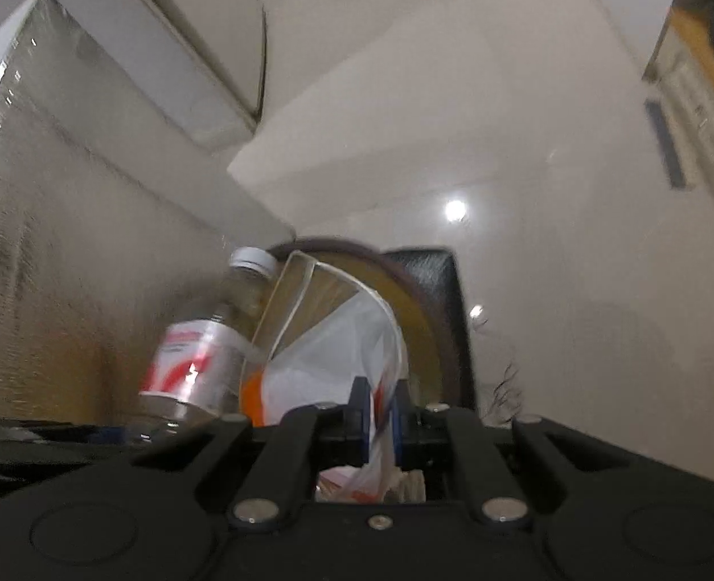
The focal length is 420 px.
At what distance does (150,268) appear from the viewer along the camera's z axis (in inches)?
16.67

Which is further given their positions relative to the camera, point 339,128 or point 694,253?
point 339,128

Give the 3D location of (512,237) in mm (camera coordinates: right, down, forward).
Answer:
(314, -108, 817)

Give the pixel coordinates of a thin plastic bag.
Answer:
(329, 344)

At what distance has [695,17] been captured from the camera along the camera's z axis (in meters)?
0.539

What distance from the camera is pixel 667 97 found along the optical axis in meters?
0.748

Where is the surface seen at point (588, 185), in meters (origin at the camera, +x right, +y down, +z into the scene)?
(0.493, -0.226, 0.791)

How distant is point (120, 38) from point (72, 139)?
527mm

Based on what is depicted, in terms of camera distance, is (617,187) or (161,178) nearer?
(161,178)

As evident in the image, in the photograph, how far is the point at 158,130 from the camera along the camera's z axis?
18.57 inches

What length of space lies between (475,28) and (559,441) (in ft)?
3.899

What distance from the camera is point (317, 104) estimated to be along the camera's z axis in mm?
1029

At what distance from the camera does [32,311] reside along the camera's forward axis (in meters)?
0.263

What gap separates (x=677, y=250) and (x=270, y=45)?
1248 mm

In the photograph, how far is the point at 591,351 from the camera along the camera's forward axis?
2.374 ft

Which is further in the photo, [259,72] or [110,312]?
[259,72]

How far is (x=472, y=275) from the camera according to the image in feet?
2.703

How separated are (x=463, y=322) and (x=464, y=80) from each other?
2.171 feet
